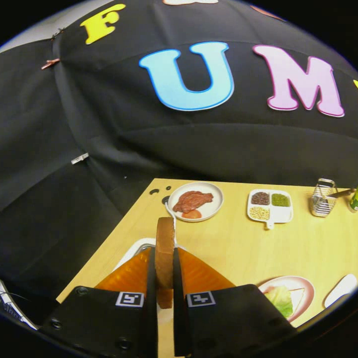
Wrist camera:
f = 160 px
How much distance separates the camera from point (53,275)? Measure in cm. I'd say 50.0 centimetres.
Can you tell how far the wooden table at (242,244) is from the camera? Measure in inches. About 16.5 inches from the camera.
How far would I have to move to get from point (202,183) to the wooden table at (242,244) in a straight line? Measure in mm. I get 341 millimetres.
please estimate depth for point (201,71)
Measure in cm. I'd estimate 46.1 centimetres.
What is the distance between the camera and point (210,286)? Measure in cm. Roughly 7.7 centimetres.
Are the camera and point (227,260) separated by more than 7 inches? Yes
